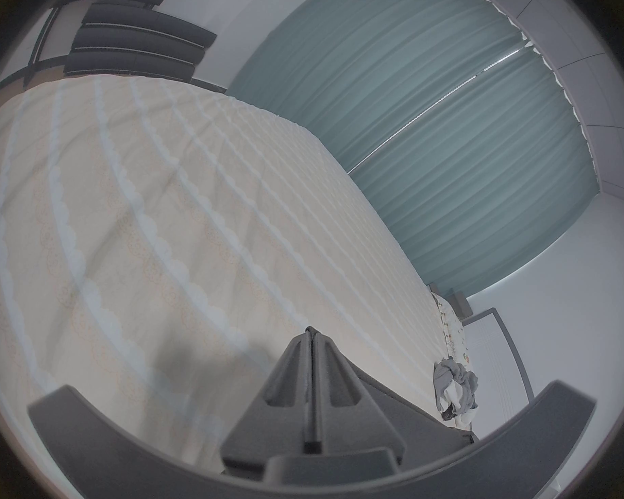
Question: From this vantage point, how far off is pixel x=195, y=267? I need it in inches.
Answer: The camera is 6.2 inches from pixel x=195, y=267.

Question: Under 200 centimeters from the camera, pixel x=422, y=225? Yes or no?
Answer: yes

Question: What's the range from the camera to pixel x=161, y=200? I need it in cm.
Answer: I'd estimate 15.5 centimeters.

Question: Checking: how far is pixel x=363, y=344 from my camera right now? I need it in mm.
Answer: Roughly 294 millimeters from the viewpoint.

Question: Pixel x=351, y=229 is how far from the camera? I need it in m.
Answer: The camera is 0.552 meters from pixel x=351, y=229.

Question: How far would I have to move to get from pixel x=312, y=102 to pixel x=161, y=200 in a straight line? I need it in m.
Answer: approx 1.650 meters

